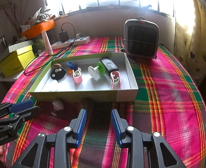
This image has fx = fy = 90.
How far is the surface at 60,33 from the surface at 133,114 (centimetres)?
about 54.4 centimeters
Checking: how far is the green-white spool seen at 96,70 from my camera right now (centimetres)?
about 20.5 centimeters
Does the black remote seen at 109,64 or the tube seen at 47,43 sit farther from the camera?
the tube
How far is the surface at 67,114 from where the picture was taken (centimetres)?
about 15.8 centimeters
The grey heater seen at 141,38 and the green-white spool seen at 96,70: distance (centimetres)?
about 17.7 centimeters
